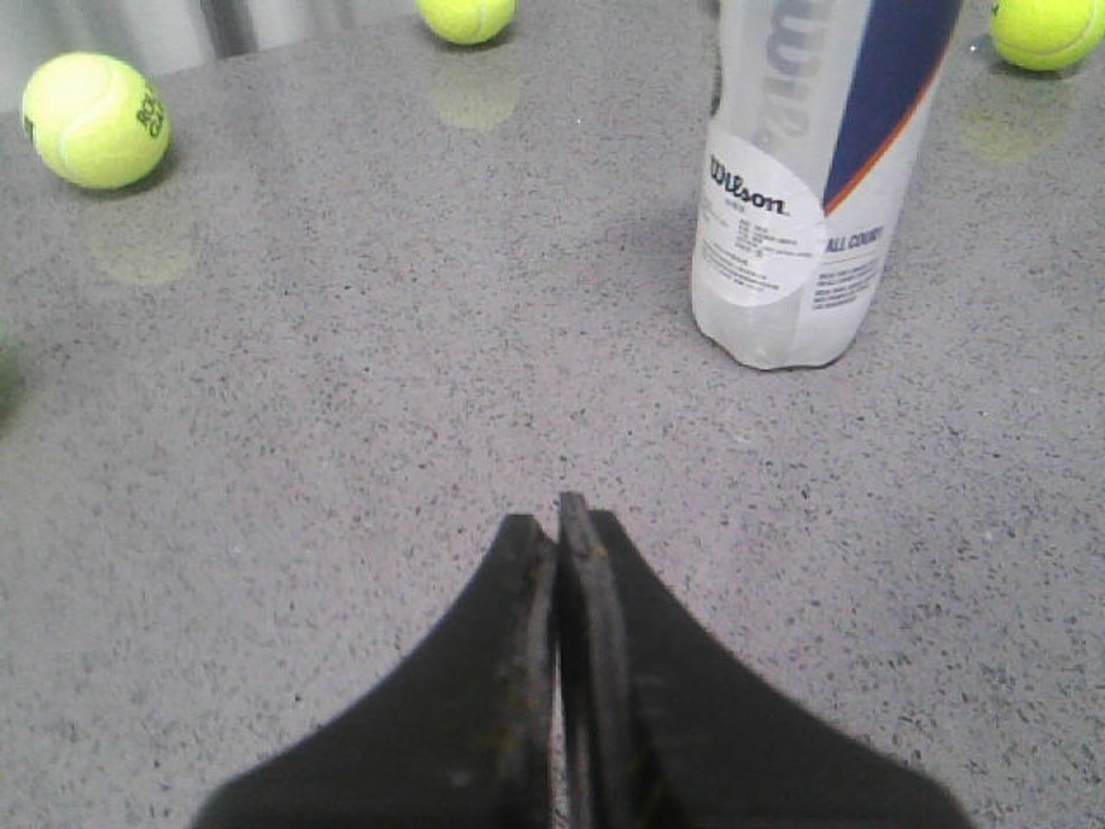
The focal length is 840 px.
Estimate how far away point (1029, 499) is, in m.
0.297
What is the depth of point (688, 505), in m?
0.300
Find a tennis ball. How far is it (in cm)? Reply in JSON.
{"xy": [97, 128], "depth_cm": 41.6}
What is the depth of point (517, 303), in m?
0.380
